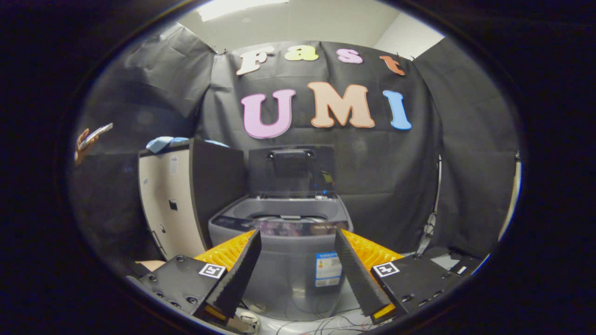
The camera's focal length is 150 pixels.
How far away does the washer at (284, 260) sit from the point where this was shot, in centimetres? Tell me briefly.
Close to 30.7 centimeters.
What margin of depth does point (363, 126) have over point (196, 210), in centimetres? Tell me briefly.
It's 41.4 centimeters deeper.
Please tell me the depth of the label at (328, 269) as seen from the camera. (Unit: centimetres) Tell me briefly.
Close to 31.1 centimeters.
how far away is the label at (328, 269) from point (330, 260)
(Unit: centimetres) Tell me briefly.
4.0 centimeters or so.
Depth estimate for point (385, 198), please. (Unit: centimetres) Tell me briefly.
The depth is 74.0 centimeters.
